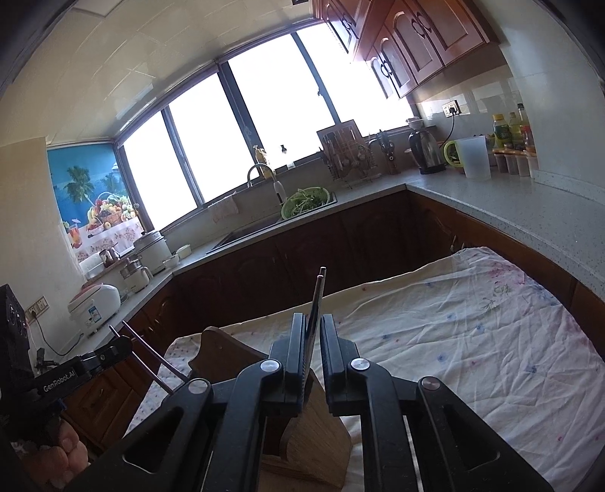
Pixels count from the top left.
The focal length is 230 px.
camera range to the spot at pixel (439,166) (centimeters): 98.0
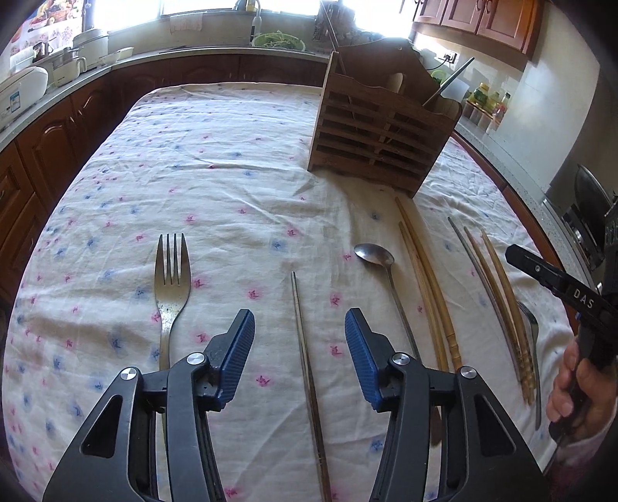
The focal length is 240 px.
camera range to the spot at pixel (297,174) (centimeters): 25.0
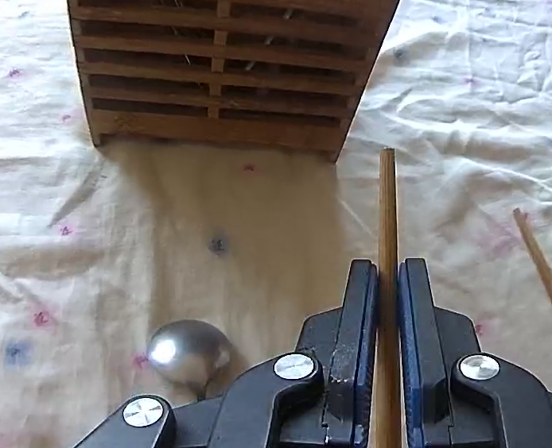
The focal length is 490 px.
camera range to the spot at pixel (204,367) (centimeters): 20.0
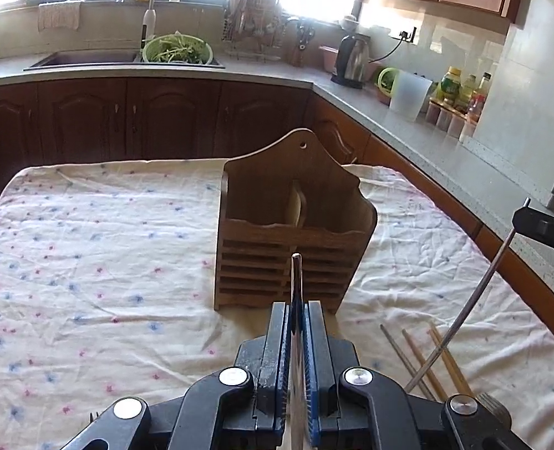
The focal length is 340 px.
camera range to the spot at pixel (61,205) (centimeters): 44.4
